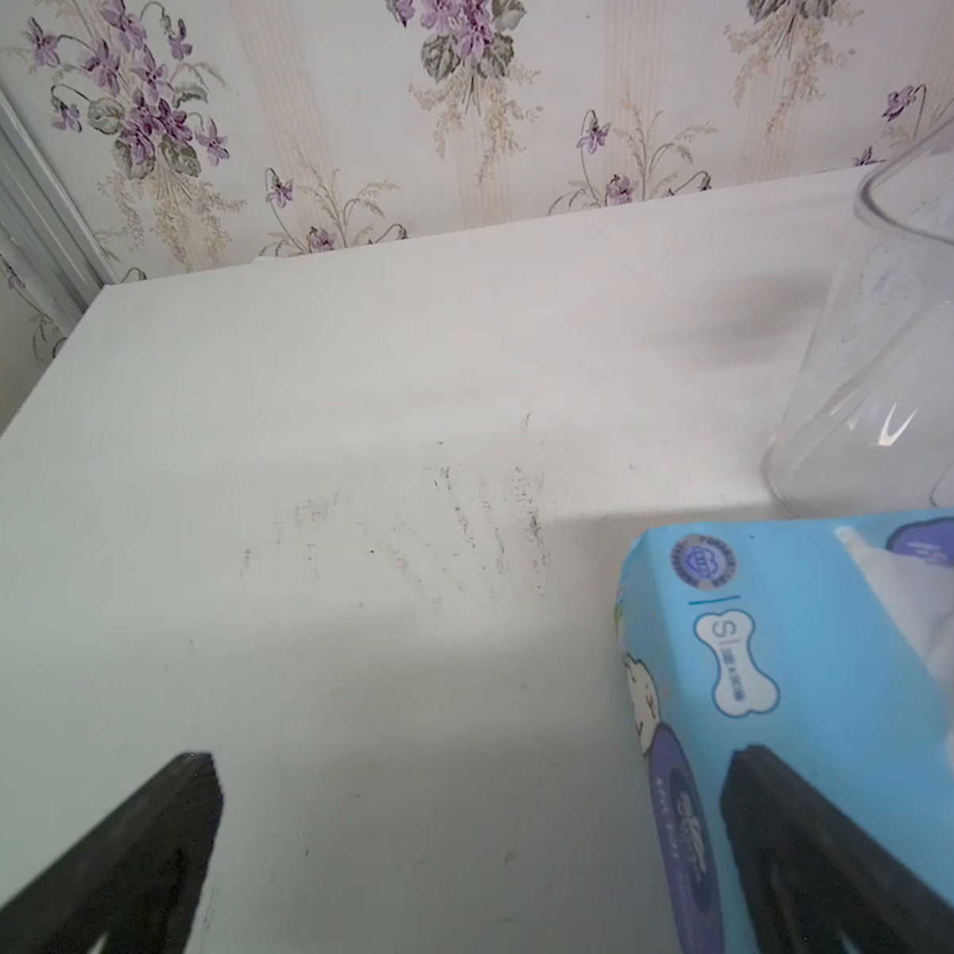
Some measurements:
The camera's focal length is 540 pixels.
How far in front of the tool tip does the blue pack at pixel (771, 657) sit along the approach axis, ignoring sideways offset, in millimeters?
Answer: 24 millimeters or so.
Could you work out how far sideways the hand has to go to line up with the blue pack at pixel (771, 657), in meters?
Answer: From here, 0.065 meters right.
